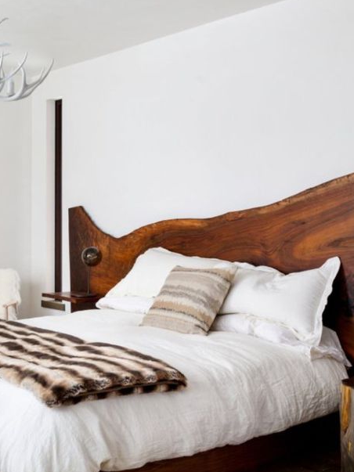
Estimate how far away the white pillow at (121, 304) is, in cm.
419.5
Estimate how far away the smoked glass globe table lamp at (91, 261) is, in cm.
492.6
